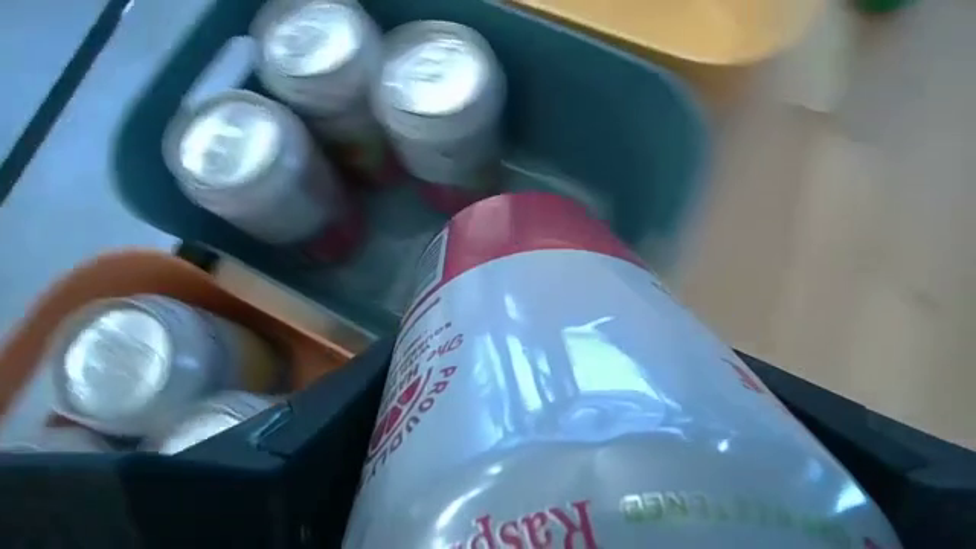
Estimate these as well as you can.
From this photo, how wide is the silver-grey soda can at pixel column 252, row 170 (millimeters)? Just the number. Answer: 64
